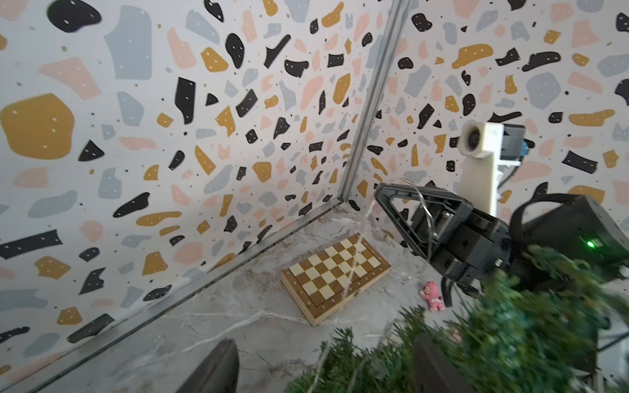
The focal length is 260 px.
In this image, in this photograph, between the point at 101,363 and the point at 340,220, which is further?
the point at 340,220

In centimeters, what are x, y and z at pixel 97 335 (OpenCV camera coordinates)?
(-34.8, 20.9, 43.7)

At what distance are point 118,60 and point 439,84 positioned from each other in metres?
0.585

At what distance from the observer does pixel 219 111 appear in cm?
41.1

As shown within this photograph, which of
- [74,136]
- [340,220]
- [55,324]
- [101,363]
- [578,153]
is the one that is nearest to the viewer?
[74,136]

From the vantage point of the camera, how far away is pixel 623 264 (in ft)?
0.661

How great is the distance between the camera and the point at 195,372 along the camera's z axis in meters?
0.074

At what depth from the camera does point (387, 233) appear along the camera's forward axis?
0.756 metres

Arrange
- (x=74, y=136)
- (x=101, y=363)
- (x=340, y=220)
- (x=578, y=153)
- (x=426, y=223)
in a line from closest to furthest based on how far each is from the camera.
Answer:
(x=426, y=223) → (x=74, y=136) → (x=101, y=363) → (x=578, y=153) → (x=340, y=220)

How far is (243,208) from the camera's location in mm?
563

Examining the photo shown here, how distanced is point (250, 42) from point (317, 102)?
207 mm

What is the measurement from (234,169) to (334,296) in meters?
0.307

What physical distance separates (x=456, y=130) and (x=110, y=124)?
0.631 metres

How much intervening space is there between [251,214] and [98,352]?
1.065ft

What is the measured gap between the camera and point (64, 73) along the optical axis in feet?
0.872

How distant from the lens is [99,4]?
0.262m

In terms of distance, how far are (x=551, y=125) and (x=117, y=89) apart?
69.4 centimetres

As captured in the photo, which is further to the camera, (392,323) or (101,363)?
(392,323)

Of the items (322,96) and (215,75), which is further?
(322,96)

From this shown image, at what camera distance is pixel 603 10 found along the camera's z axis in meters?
0.403

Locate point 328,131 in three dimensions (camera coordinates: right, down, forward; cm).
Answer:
(3.7, -15.2, 66.2)

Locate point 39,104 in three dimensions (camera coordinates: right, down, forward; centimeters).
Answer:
(-25.8, -8.1, 26.3)

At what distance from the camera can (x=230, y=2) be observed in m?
0.351
